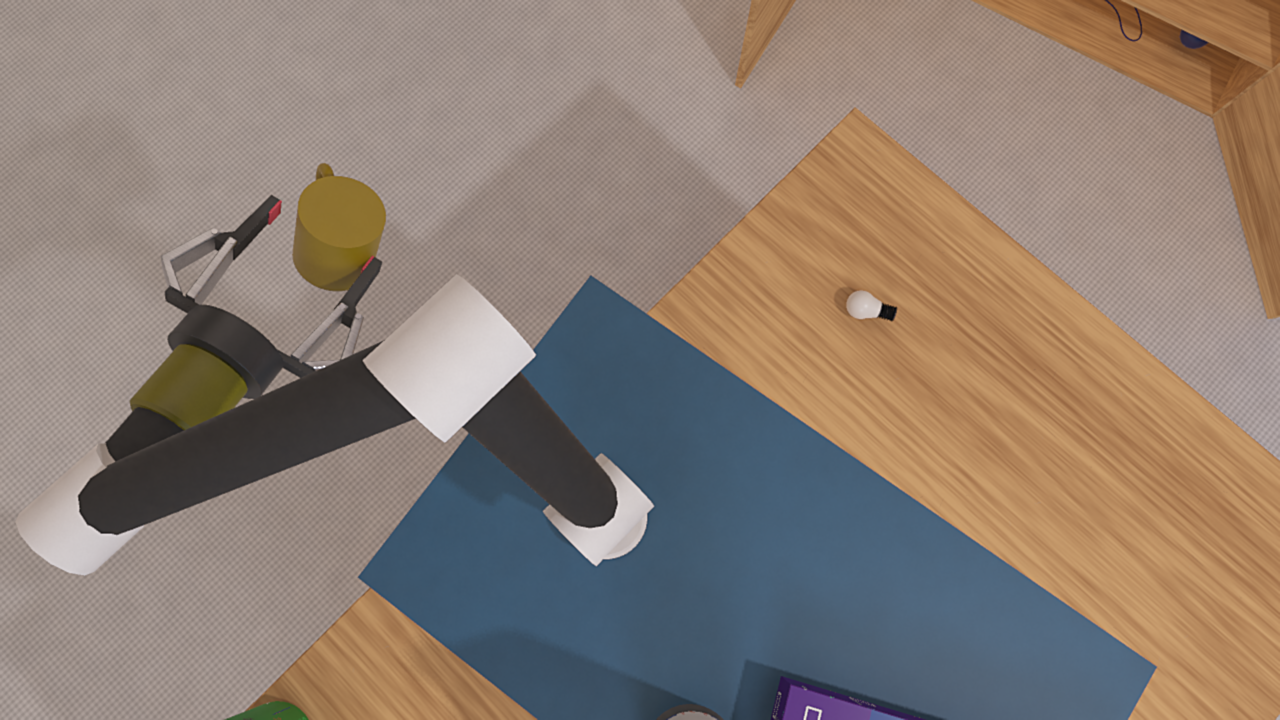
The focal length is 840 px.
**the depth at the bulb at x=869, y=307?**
2.8 ft

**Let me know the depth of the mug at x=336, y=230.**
2.3 ft

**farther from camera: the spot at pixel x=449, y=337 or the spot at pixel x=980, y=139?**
the spot at pixel x=980, y=139

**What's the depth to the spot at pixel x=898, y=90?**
5.4 ft

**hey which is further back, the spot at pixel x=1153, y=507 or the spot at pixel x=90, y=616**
the spot at pixel x=90, y=616

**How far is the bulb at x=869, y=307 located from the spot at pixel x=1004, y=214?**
3.0 ft

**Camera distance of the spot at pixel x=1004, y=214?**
5.3 ft

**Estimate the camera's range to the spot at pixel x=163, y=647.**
4.7 ft

